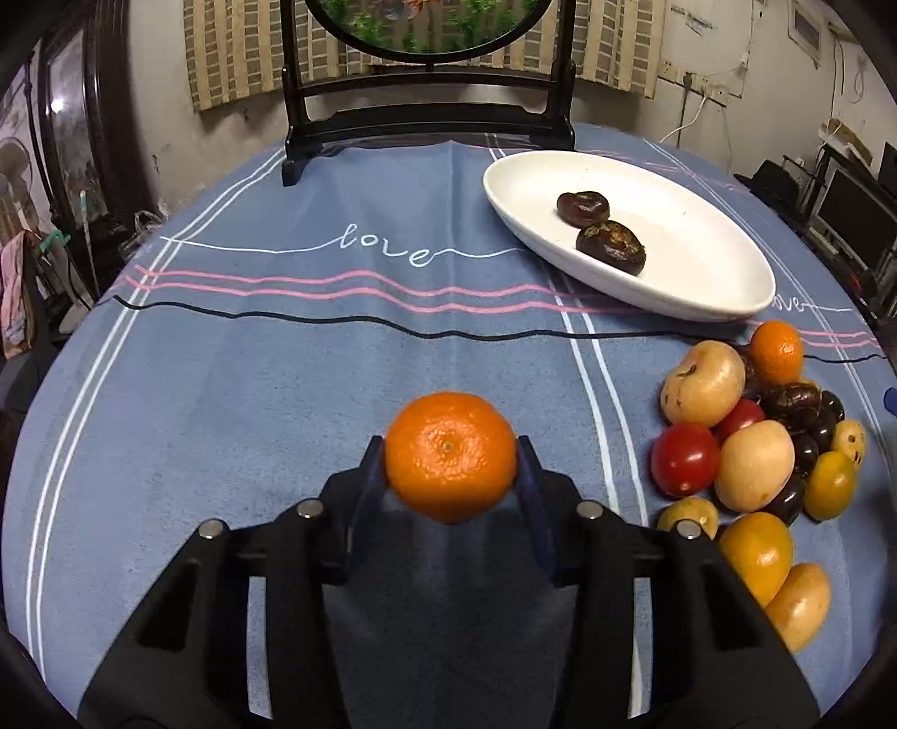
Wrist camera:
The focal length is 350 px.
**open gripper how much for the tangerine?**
Somewhere near 43 mm.

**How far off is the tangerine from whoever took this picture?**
Roughly 99 mm.

